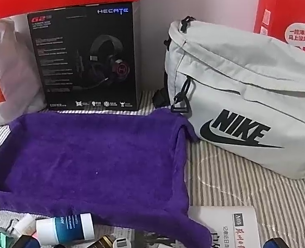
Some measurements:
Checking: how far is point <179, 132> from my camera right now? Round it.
It's about 0.44 m away.
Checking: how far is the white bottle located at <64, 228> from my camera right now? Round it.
It's about 0.29 m away.
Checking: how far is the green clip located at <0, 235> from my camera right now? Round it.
It's about 0.30 m away.
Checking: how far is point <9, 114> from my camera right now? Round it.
It's about 0.51 m away.
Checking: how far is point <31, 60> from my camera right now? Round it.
It's about 0.50 m away.
